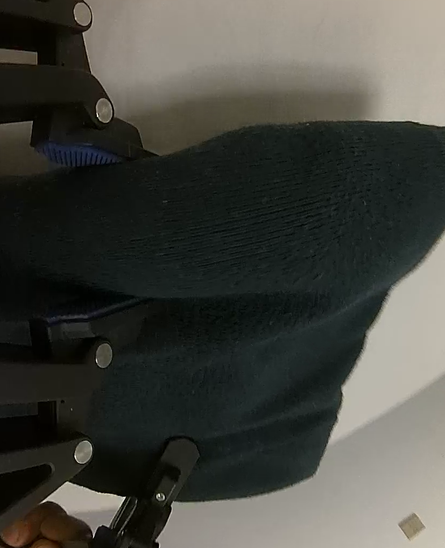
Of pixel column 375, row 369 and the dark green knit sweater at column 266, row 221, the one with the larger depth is pixel column 375, row 369.
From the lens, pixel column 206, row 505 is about 44.6 in away.
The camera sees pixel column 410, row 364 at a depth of 22.8 in.
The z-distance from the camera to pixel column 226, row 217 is 3.8 in.
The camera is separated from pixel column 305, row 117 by 7.3 in.
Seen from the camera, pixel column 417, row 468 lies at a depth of 45.0 in.
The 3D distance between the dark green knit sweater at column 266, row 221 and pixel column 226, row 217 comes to 0.5 in.
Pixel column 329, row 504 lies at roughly 43.0 in from the camera.
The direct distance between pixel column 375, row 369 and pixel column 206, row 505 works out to 42.3 in.
